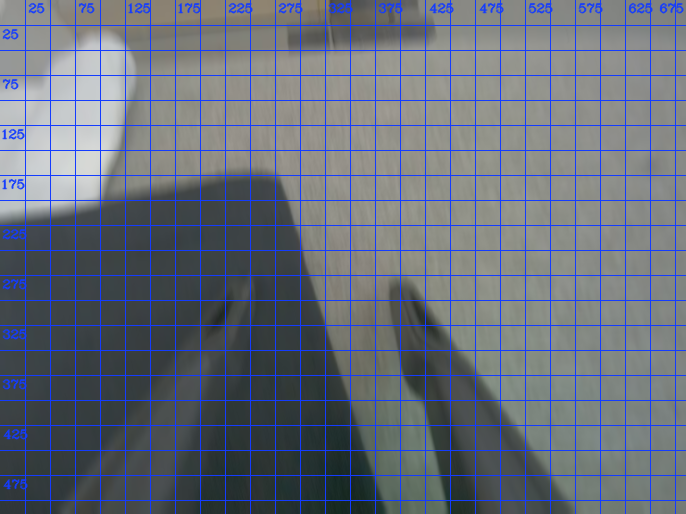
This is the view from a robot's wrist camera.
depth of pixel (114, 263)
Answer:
12.2 cm.
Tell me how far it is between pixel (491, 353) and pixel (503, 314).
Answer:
1.6 cm.
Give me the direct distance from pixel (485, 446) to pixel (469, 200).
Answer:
10.4 cm.
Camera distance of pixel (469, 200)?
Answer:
14.8 cm.
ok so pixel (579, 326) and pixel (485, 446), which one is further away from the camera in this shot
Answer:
Pixel (579, 326).
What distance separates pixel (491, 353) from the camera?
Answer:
12.6 cm.
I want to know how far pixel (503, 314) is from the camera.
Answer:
13.2 cm.
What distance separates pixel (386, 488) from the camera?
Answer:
11.5 cm.
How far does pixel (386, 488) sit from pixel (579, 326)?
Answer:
8.8 cm.
